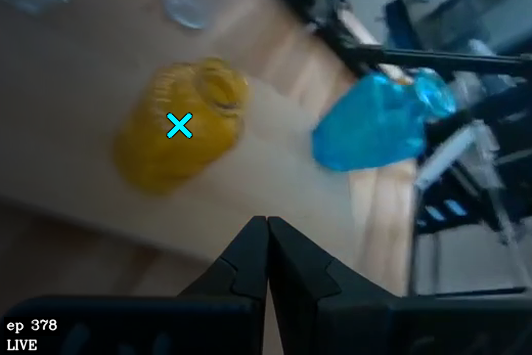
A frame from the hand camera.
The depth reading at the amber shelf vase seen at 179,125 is 6.8 inches.
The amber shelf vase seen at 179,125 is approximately 2.3 inches in width.
